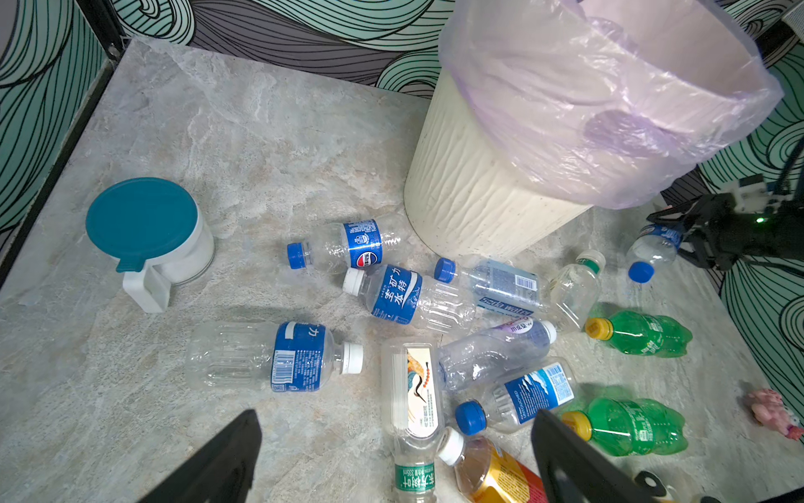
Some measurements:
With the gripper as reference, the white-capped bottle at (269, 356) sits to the left.
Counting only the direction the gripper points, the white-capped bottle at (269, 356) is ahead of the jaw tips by 151 millimetres.
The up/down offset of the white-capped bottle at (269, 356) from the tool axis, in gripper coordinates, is 120 millimetres down.
